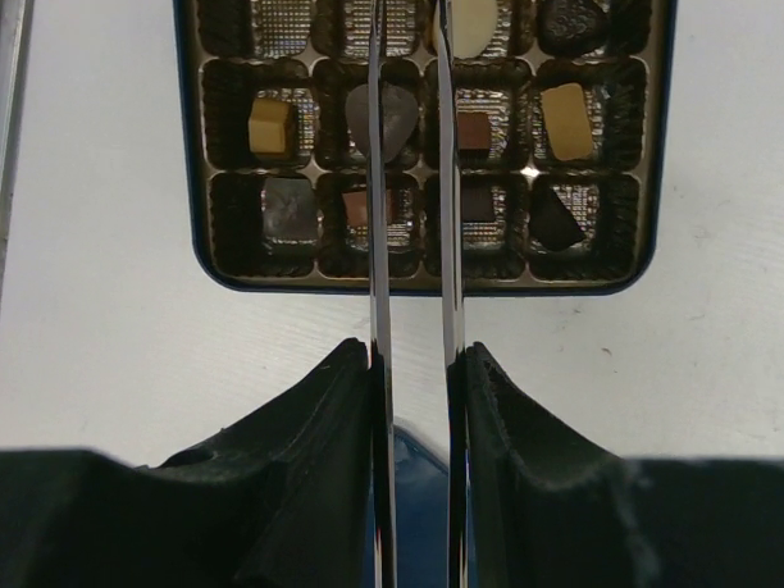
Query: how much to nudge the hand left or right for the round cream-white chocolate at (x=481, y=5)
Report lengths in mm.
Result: The sideways correction needed to align the end effector with the round cream-white chocolate at (x=481, y=5) is 22mm right.
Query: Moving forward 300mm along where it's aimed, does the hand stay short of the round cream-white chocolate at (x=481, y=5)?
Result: No.
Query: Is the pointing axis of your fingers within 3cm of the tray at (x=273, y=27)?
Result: No.
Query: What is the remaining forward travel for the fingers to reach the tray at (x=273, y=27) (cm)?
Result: In the gripper's forward direction, the gap from the tips to the tray at (x=273, y=27) measures 14.0cm.
